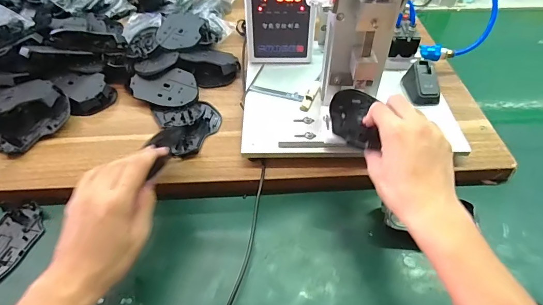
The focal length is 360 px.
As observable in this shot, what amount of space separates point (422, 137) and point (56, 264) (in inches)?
14.46

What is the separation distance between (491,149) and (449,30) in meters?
0.524

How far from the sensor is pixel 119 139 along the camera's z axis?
0.518 m

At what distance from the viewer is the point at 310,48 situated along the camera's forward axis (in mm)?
590

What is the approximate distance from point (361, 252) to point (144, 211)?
0.257 m

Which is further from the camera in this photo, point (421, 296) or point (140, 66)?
point (140, 66)

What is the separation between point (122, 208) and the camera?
0.345m

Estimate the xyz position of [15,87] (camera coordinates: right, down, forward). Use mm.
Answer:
(-384, -98, 533)

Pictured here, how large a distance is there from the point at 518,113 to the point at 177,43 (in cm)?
60.5

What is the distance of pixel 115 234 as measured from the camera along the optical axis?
337 mm

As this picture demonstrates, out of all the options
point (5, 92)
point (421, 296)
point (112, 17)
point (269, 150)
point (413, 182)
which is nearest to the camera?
point (413, 182)

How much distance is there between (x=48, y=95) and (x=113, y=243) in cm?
31.2

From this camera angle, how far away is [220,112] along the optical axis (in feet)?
1.829

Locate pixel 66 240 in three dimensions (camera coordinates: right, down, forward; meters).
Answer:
(-0.195, 0.084, 0.339)

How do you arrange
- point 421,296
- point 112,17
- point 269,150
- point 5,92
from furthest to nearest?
1. point 112,17
2. point 5,92
3. point 269,150
4. point 421,296

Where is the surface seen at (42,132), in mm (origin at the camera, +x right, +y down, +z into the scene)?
(-333, -29, 516)

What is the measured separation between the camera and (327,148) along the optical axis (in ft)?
1.523

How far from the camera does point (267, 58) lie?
0.608 m

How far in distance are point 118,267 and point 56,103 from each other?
0.313 m

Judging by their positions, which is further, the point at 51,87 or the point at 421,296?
the point at 51,87

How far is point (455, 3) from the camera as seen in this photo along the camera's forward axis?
2.920 ft

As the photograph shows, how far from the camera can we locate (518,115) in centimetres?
61.1

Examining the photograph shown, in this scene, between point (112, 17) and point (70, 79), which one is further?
point (112, 17)
